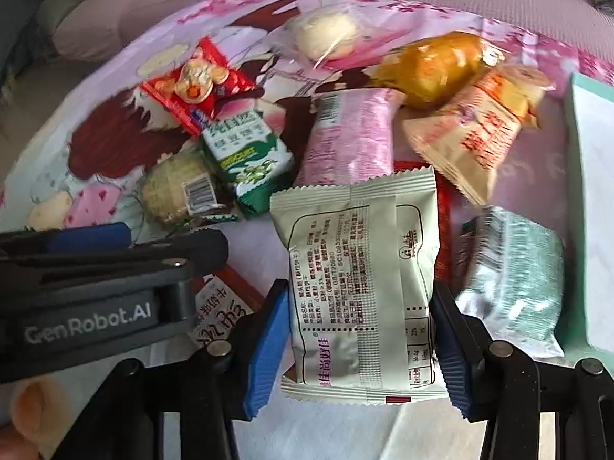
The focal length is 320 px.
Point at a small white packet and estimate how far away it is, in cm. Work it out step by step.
Location: (363, 245)
Edge pixels: (292, 292), (432, 283)
Apparent size = sqrt((432 - 292)**2 + (292 - 283)**2) = 140 px
Physical size ~ 4.8 cm
Distance from the camera = focal length * physical size / apparent size = 320 * 4.8 / 140 = 11.0 cm
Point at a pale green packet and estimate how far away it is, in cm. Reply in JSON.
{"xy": [514, 257], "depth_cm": 13.2}
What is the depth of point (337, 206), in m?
0.116
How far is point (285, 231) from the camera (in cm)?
11.5
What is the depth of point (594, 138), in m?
0.210
